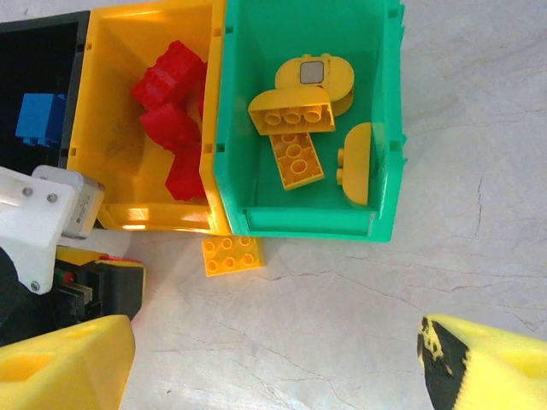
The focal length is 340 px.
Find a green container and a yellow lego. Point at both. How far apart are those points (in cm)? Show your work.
Green container: pixel (268, 33), depth ≈ 26.7 cm
Yellow lego: pixel (301, 108), depth ≈ 25.8 cm
Difference in the image plane ≈ 6.8 cm
Depth difference = 26.7 - 25.8 = 0.9 cm
Straight-line distance = sqrt(difference in the image plane^2 + depth difference^2) = sqrt(6.8^2 + 0.9^2) = 6.9 cm
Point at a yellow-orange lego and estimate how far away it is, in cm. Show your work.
Position in the image: (228, 254)
Edge pixels: (204, 257), (261, 248)
Size in the image = sqrt((261 - 204)^2 + (257 - 248)^2) = 58 px
Physical size ≈ 4.9 cm
Depth = focal length * physical size / size in the image = 340 * 4.9 / 58 = 28.7 cm
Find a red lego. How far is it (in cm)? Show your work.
Position in the image: (166, 83)
Edge pixels: (144, 107), (194, 53)
Size in the image = sqrt((194 - 144)^2 + (107 - 53)^2) = 74 px
Physical size ≈ 6.2 cm
Depth = focal length * physical size / size in the image = 340 * 6.2 / 74 = 28.5 cm
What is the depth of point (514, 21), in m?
0.270
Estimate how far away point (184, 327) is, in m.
0.301
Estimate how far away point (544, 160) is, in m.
0.251
